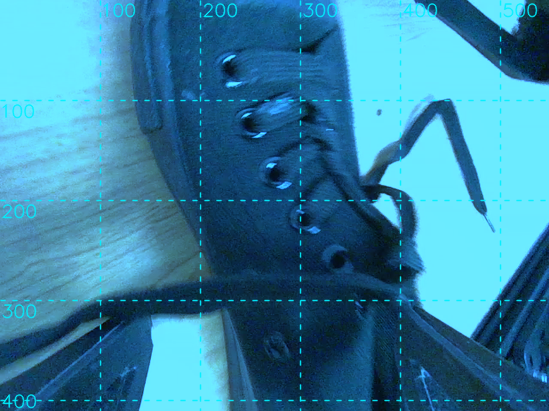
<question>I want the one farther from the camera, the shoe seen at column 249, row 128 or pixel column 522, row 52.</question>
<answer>Pixel column 522, row 52</answer>
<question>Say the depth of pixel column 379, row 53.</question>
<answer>About 206 millimetres</answer>
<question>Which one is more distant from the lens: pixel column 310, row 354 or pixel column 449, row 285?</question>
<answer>Pixel column 449, row 285</answer>
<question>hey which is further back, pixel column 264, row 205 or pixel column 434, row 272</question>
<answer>Pixel column 434, row 272</answer>
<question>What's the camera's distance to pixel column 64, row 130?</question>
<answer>About 108 millimetres</answer>
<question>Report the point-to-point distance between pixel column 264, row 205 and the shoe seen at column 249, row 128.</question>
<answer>About 23 millimetres</answer>
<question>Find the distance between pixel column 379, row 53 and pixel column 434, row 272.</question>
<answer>About 150 millimetres</answer>
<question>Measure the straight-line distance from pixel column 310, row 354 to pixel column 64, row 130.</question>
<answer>About 104 millimetres</answer>
